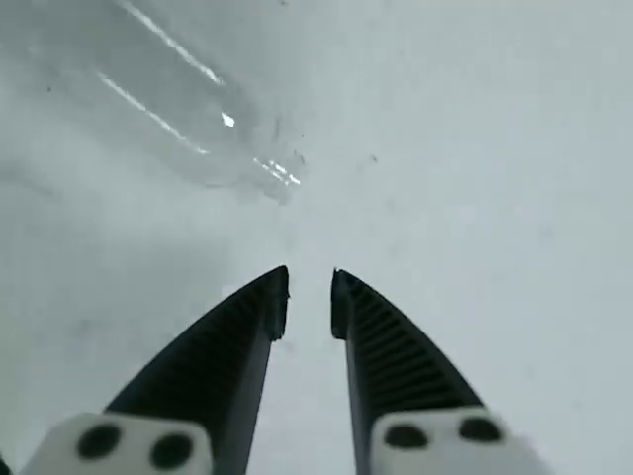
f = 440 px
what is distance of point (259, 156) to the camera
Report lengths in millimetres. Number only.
177
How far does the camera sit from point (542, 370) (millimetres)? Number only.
239
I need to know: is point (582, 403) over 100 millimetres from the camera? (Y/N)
Y
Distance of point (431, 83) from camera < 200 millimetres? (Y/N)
Y
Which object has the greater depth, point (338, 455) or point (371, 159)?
point (338, 455)
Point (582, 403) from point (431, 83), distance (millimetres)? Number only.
200
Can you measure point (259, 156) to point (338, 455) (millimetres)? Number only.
176
